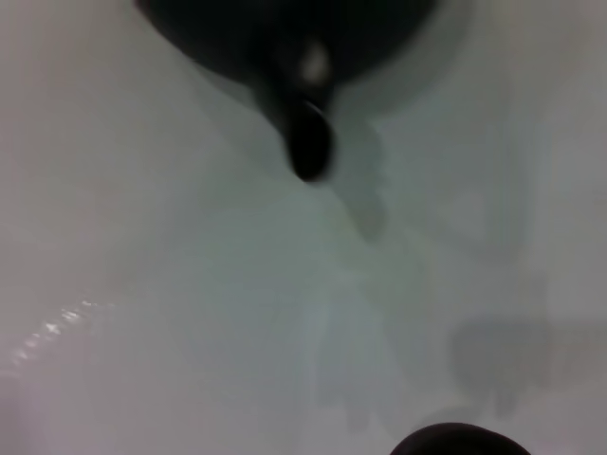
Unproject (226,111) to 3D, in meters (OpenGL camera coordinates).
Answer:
(-0.034, 0.048, -0.235)

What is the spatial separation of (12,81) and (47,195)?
4.9cm

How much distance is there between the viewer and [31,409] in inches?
8.20

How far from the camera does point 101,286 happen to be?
218 mm

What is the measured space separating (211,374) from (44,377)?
2.36 inches

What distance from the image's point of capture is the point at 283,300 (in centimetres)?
22.4

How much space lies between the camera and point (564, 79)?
25.2 centimetres

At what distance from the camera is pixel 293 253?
0.746 ft

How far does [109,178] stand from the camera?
225 millimetres

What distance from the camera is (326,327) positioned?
224 millimetres

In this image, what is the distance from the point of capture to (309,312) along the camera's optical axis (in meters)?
0.224

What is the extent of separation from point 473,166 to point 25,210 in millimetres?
179

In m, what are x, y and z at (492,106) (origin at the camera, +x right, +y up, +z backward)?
(0.078, 0.052, -0.247)

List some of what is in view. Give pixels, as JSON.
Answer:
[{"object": "teacup", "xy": [459, 440]}]
